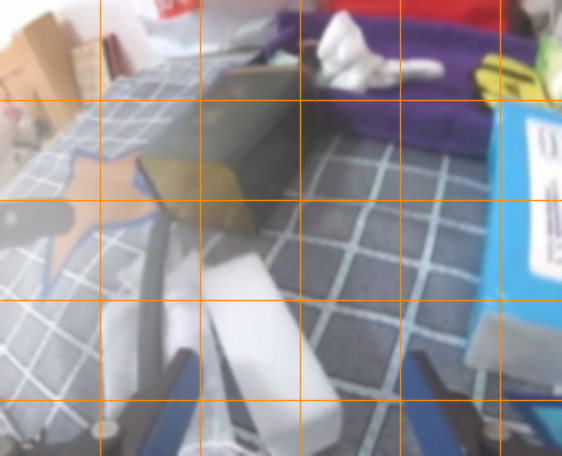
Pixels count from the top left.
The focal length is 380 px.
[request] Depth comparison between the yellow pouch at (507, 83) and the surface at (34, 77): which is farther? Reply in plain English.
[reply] Checking the yellow pouch at (507, 83) against the surface at (34, 77), the farther from the camera turns out to be the surface at (34, 77).
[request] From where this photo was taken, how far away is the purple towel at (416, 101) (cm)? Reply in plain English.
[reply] In this image, the depth of the purple towel at (416, 101) is roughly 24.3 centimetres.
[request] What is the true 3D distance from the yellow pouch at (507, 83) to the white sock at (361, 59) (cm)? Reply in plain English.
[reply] The distance from the yellow pouch at (507, 83) to the white sock at (361, 59) is 13.2 centimetres.
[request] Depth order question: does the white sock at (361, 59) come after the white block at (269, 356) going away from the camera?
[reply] yes
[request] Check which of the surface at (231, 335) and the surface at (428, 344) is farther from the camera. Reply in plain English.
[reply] Comparing how far the surface at (231, 335) and the surface at (428, 344) are from the camera, the farther is the surface at (428, 344).
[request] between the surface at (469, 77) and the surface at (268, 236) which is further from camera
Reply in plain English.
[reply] Between the surface at (469, 77) and the surface at (268, 236), the object deeper in the scene is the surface at (469, 77).
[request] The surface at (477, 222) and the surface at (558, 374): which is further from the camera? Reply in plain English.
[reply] Measured from the camera, the farther of the surface at (477, 222) and the surface at (558, 374) is the surface at (477, 222).
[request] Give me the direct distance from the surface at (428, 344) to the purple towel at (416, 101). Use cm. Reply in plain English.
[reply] The vector from the surface at (428, 344) to the purple towel at (416, 101) has a length of 16.8 centimetres.
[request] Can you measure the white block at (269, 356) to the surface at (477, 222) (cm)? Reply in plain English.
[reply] The Euclidean distance from the white block at (269, 356) to the surface at (477, 222) measures 15.9 centimetres.
